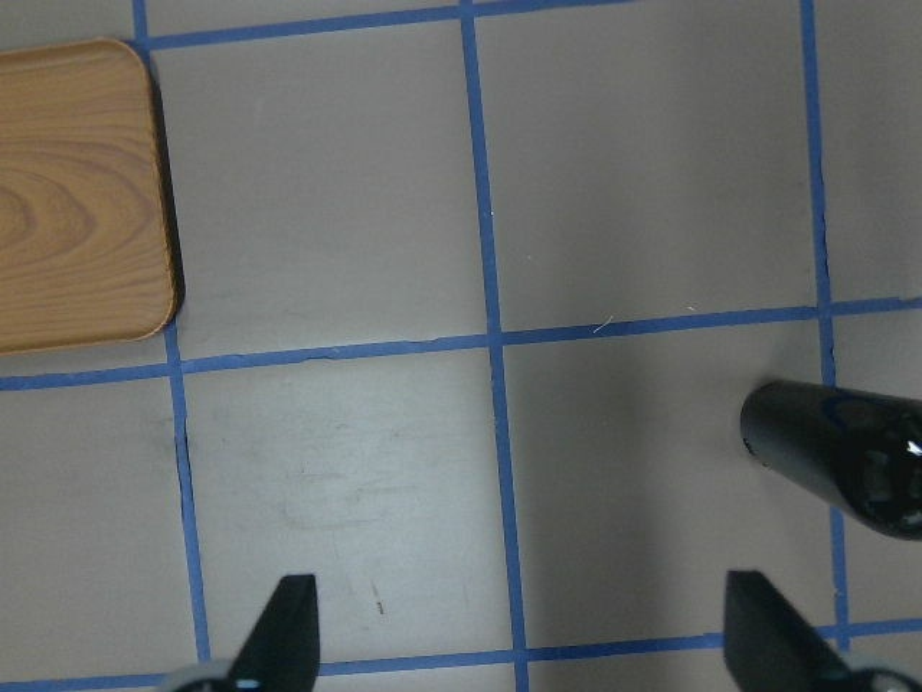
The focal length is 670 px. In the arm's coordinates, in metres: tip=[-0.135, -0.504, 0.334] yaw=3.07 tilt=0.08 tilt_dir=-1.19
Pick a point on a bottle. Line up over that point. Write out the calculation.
Bottle: pixel (850, 446)
Going straight down, the gripper lands at: (498, 411)
Error right in the image ≈ 0.180 m
Error up in the image ≈ 0.000 m
Image right, in the arm's axes = (cos(yaw), sin(yaw)) = (cos(3.07), sin(3.07)) = (-0.997, 0.072)
Image up, in the arm's axes = (-sin(yaw), cos(yaw)) = (-0.072, -0.997)
Move = error right · image right + error up · image up = 0.180 · (-0.997, 0.072) + 0.000 · (-0.072, -0.997) = (-0.179, 0.013) m
Target = tip + move = (-0.135, -0.504) + (-0.179, 0.013) = (-0.314, -0.491) m
Length of the move = √((-0.179)² + 0.013²) = 0.179 m
Lined up before moving (within 0.02 m)? 0.179 ≥ 0.02, so no
